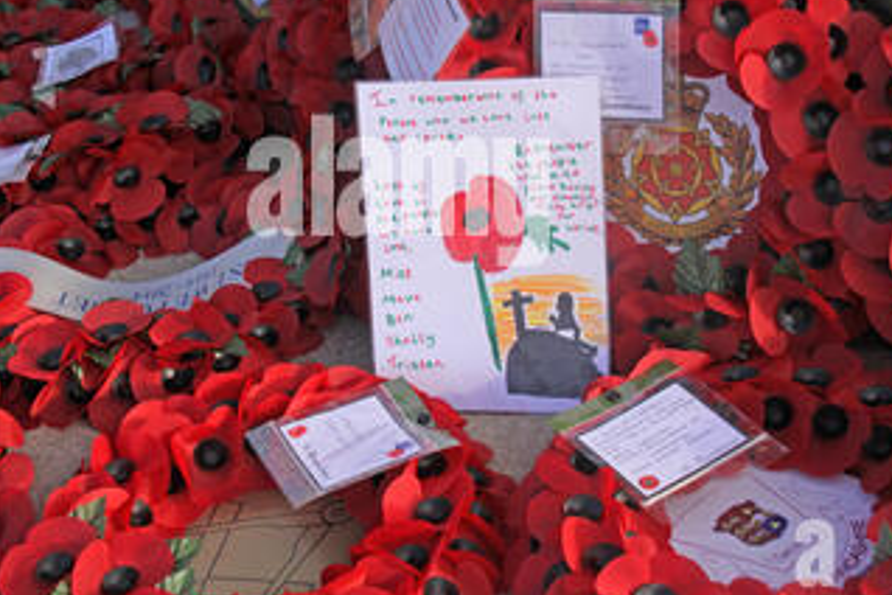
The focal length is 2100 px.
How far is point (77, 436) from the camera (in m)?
1.85
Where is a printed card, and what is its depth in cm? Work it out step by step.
Position in the image: (486, 239)
Edges: (467, 82), (509, 411)
Apparent size = sqrt((509 - 467)^2 + (411 - 82)^2) = 332 px
Real size ≈ 28.6 cm
Depth = focal length * real size / apparent size = 2100 * 28.6 / 332 = 180.9 cm
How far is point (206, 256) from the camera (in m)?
2.06
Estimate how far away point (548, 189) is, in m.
1.80
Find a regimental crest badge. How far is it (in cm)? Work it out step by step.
Position in the image: (685, 175)
Edges: (615, 217), (753, 136)
Apparent size = sqrt((753 - 615)^2 + (217 - 136)^2) = 160 px
Real size ≈ 13.8 cm
Depth = focal length * real size / apparent size = 2100 * 13.8 / 160 = 181.1 cm
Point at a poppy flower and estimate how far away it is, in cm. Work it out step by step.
Position in the image: (654, 585)
Edges: (596, 579), (716, 590)
Apparent size = sqrt((716 - 596)^2 + (590 - 579)^2) = 121 px
Real size ≈ 8.9 cm
Depth = focal length * real size / apparent size = 2100 * 8.9 / 121 = 154.5 cm
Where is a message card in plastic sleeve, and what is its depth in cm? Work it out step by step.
Position in the image: (666, 436)
Edges: (553, 425), (784, 447)
Apparent size = sqrt((784 - 553)^2 + (447 - 425)^2) = 232 px
Real size ≈ 18.6 cm
Depth = focal length * real size / apparent size = 2100 * 18.6 / 232 = 168.4 cm
